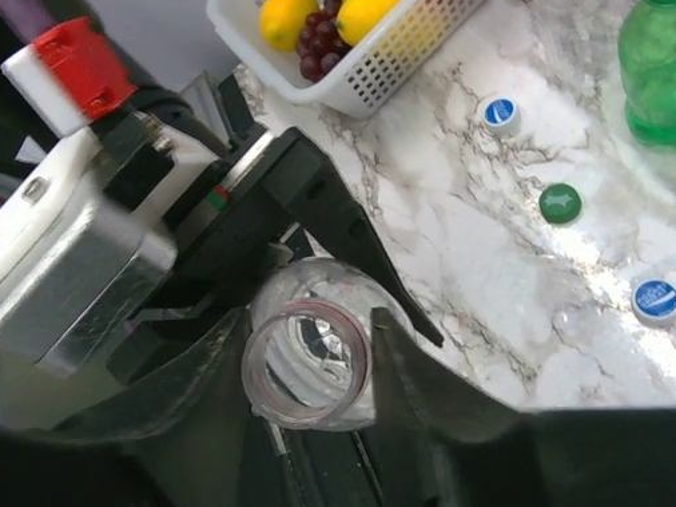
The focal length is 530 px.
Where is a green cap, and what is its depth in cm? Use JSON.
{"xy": [559, 199], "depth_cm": 40.0}
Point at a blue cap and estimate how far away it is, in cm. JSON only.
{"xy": [656, 300], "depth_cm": 34.1}
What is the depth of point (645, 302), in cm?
34.4
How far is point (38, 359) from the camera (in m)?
0.12
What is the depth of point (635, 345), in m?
0.35
